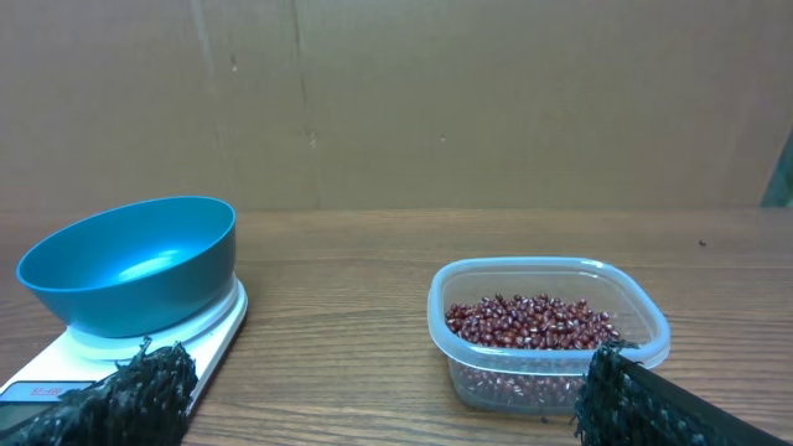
State which side of the image the scale seen at 76,361 should be moved toward to align with the gripper.
Right.
what's the camera-frame offset from the scale seen at 76,361 to the bowl seen at 157,249 (left/right, up/down, forward/back)? Round it.
Right: 1 centimetre / up: 8 centimetres / forward: 10 centimetres.
